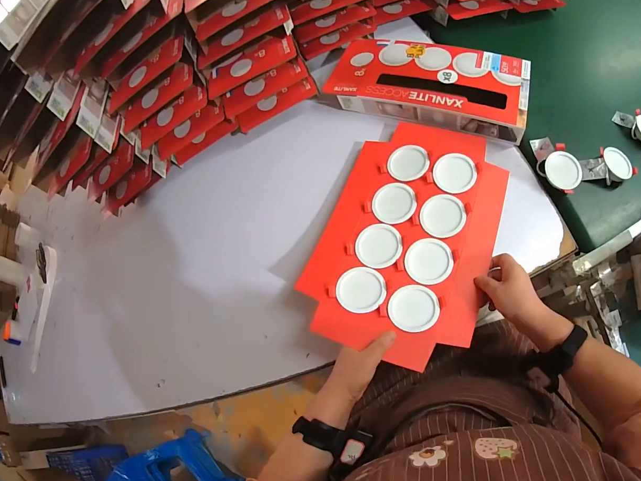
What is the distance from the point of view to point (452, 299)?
42.7 cm

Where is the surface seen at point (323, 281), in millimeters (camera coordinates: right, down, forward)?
(4, 60, 479)

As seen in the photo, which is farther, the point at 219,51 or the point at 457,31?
the point at 457,31

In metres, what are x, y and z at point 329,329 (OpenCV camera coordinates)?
(0.010, 0.122, 0.438)

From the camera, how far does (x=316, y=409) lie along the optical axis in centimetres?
38.3

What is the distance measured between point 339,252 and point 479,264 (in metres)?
0.22

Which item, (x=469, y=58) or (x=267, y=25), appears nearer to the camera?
(x=267, y=25)

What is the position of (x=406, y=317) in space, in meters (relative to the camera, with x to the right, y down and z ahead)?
(0.117, 0.107, 0.428)

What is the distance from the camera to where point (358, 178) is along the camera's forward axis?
54.9cm

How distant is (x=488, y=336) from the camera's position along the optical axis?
1.492 feet

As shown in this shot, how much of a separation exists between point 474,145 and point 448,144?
0.157 feet

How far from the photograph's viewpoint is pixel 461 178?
1.575 ft

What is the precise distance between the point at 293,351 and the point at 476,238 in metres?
0.35

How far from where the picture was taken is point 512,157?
0.49 metres

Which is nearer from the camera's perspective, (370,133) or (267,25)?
(267,25)

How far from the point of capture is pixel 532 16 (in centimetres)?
58.5

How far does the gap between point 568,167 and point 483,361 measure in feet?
1.20

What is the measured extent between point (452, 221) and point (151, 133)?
0.60 m

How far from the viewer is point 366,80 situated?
1.866ft

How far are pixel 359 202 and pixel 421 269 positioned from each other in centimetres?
15.3

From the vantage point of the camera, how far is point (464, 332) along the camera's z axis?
402 millimetres
